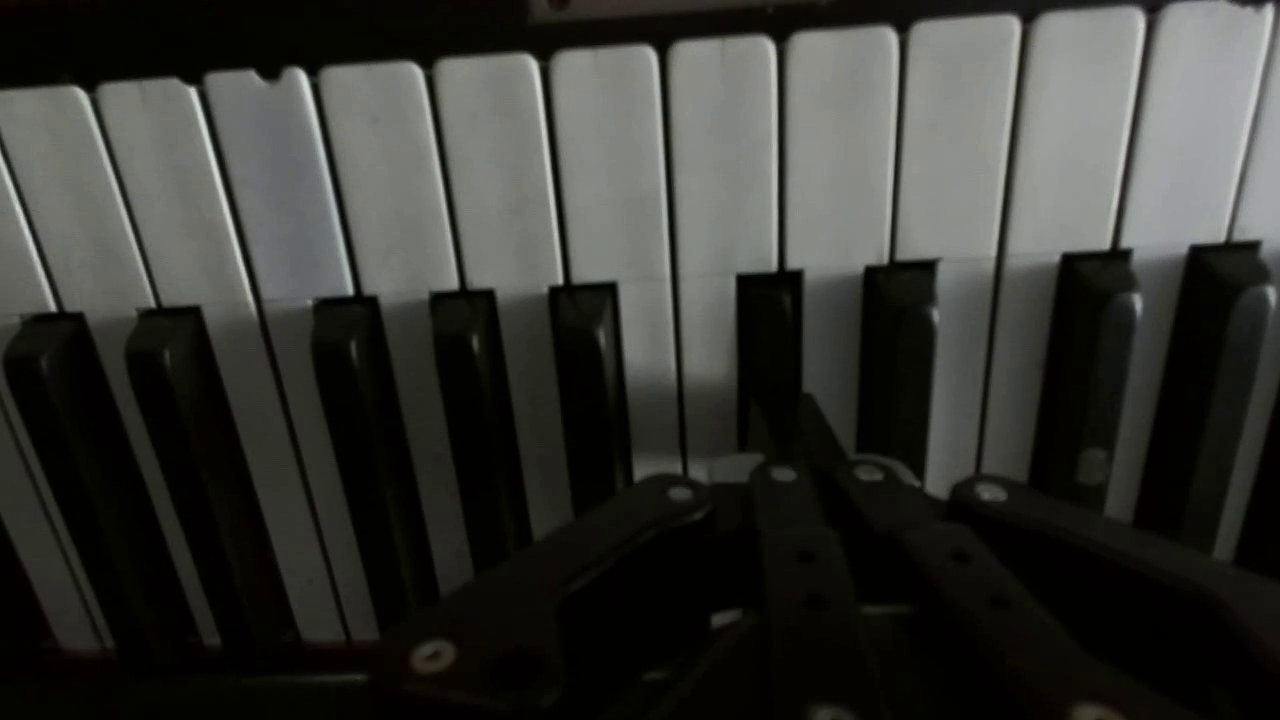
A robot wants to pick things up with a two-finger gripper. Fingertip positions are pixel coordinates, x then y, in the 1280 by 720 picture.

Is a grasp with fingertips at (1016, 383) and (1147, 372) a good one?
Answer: Yes

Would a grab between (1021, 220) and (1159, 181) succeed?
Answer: No

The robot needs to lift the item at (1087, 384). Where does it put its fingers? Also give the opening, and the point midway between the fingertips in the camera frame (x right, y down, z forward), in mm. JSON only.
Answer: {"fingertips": [[1053, 505], [1128, 234]], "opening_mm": 66, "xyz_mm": [100, 4, 165]}

